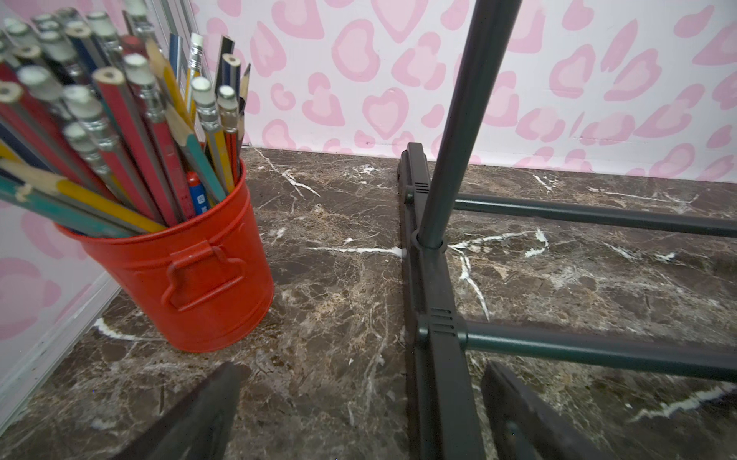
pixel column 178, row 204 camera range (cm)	13
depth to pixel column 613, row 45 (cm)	35
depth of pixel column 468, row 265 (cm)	27
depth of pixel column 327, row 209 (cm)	32
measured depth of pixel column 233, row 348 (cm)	20
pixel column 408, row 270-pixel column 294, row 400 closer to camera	pixel column 294, row 400
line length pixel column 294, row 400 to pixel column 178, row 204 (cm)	14
